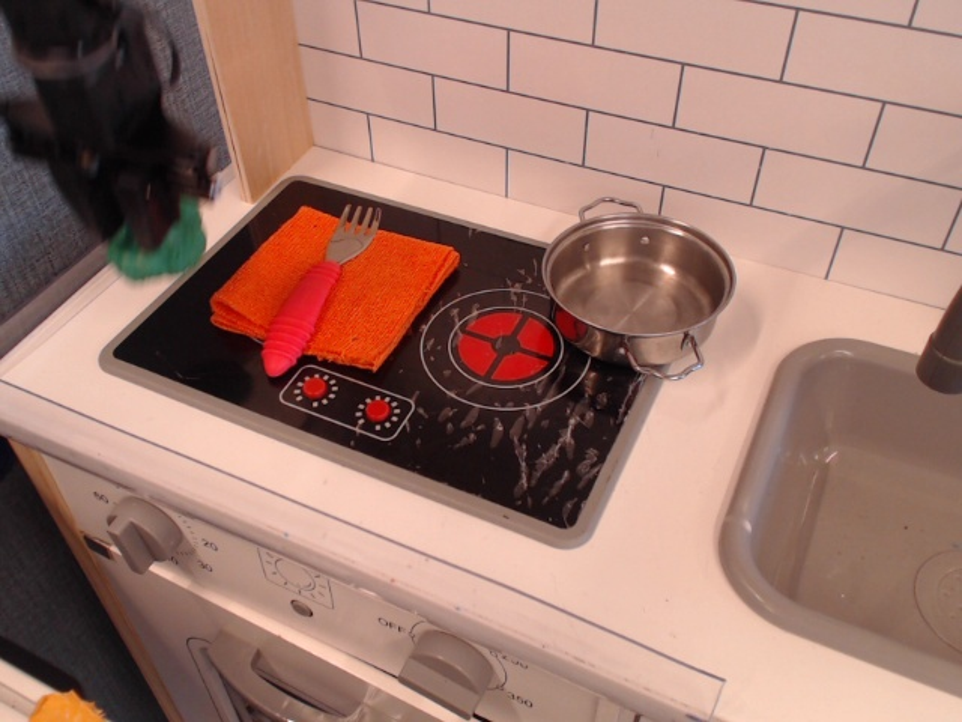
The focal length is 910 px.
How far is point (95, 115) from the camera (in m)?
0.378
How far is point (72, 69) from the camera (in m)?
0.356
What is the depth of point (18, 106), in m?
0.410
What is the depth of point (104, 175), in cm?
41.8
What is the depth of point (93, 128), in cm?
38.5
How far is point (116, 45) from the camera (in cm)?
37.6
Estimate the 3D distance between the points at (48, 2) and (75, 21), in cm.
1.1
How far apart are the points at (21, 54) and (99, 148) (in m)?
0.048
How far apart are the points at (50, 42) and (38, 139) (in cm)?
8.1
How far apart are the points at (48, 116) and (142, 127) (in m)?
0.044
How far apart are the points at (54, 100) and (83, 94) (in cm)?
1.8
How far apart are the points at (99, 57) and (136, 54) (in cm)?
3.2
